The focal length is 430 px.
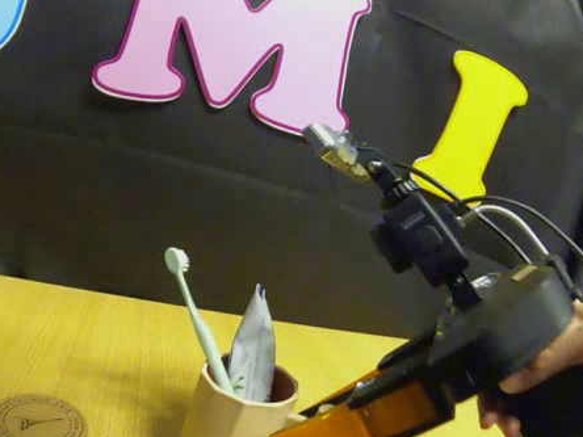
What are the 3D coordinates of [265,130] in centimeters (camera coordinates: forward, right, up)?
(56.5, -2.8, 13.5)

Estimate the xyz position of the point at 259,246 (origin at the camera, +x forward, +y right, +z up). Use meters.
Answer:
(0.616, -0.047, -0.046)

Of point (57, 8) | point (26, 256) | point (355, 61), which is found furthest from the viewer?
point (355, 61)

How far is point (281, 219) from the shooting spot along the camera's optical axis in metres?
0.61

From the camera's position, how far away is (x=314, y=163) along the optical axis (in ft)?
1.98

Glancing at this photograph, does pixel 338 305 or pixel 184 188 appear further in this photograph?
pixel 338 305

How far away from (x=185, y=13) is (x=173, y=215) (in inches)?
12.57

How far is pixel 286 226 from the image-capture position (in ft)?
2.03

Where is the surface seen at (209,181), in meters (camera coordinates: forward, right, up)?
(0.561, -0.108, 0.057)

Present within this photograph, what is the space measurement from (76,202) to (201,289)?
236 mm

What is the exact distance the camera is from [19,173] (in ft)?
1.54

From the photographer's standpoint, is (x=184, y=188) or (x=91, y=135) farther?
(x=184, y=188)

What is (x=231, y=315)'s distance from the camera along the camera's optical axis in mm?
636

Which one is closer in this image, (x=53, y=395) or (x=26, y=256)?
(x=53, y=395)

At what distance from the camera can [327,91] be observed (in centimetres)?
58.2

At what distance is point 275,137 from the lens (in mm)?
571

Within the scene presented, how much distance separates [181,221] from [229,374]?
33.8cm

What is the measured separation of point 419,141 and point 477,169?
0.14m

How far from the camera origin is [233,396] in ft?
0.85

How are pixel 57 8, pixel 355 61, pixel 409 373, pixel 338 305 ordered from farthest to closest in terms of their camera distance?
1. pixel 338 305
2. pixel 355 61
3. pixel 57 8
4. pixel 409 373

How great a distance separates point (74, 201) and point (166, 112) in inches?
7.32

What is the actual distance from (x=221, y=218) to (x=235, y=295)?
0.14 meters

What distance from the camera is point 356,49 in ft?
1.93
